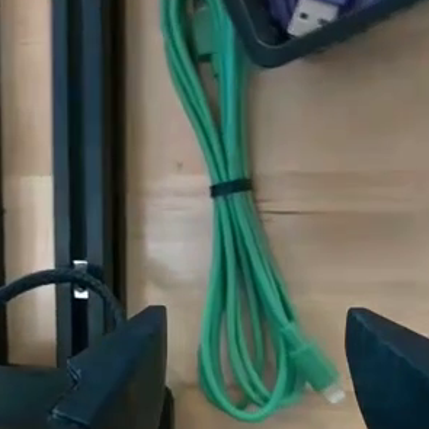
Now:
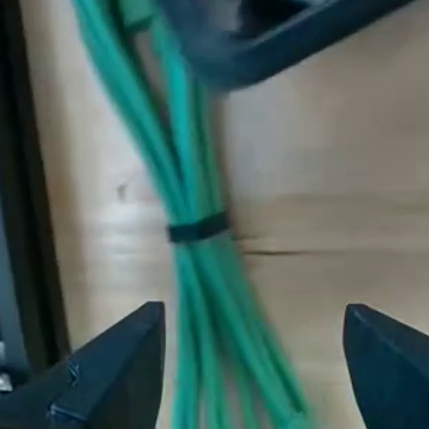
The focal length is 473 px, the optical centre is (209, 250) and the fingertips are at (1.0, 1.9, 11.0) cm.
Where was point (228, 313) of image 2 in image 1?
[249, 250]
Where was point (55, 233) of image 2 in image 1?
[128, 196]
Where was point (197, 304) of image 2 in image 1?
[226, 243]
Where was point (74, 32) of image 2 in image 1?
[161, 53]
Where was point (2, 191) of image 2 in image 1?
[100, 157]
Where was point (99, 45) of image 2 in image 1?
[178, 63]
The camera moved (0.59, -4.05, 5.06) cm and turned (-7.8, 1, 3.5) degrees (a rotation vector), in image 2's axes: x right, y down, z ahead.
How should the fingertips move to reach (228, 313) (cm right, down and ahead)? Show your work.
Match in image 1: (249, 250)
Lens distortion: small
Without the rotation = (249, 250) rotated by (7.8, -1, -3.5) degrees = (239, 183)
Parallax in y = 183 - 313 = -130 px
Pixels from centre = 183 - 250 = -67 px
Depth = (focal length * move down - pixels from centre * move ahead) / parallax = (473 * (-4.05) - (-67) * 5.06) / (-130) = (-1915.65 - (-339.02)) / (-130) = -1576.63 / (-130) = 12.1 cm
Right of the camera = (x - centre x) * depth / focal length = (228 - 209) * 12.1 / 473 = 0.5 cm
Down from the camera = (y - centre y) * depth / focal length = (313 - 250) * 12.1 / 473 = 1.6 cm
From the fingertips = (right, down, depth) - fingertips = (0.5, 1.6, 12.1) - (1.0, 1.9, 11.0) = (-0.5, -0.3, 1.1) cm
Between the fingers? maybe
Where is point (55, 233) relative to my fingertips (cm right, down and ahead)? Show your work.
Match in image 1: (128, 196)
Lens distortion: small
Without the rotation = (128, 196) rotated by (7.8, -1, -3.5) degrees = (112, 135)
Parallax in y = 135 - 233 = -98 px
Pixels from centre = 135 - 250 = -115 px
Depth = (focal length * move down - pixels from centre * move ahead) / parallax = (473 * (-4.05) - (-115) * 5.06) / (-98) = (-1915.65 - (-581.9)) / (-98) = -1333.75 / (-98) = 13.6 cm
Right of the camera = (x - centre x) * depth / focal length = (55 - 209) * 13.6 / 473 = -4.4 cm
Down from the camera = (y - centre y) * depth / focal length = (233 - 250) * 13.6 / 473 = -0.5 cm
From the fingertips = (right, down, depth) - fingertips = (-4.4, -0.5, 13.6) - (1.0, 1.9, 11.0) = (-5.4, -2.4, 2.6) cm
Between the fingers? no
